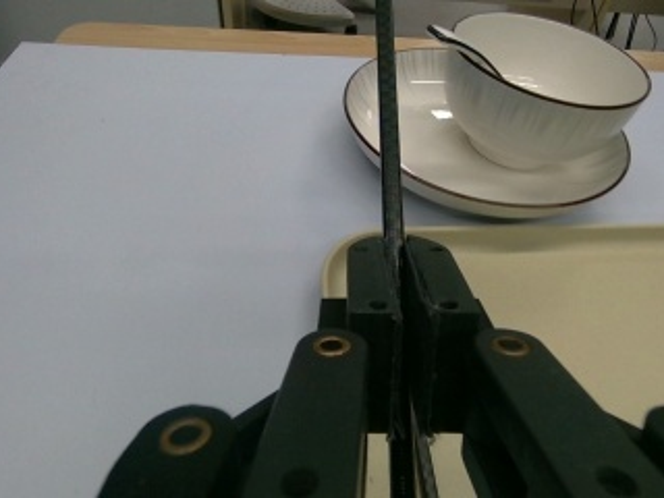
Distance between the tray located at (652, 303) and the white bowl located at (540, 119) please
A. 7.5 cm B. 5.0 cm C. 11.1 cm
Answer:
C
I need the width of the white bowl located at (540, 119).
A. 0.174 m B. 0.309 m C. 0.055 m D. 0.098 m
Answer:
D
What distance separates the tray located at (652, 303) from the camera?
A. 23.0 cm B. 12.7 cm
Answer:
A
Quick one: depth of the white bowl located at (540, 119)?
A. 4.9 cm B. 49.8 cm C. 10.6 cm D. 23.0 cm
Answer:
D
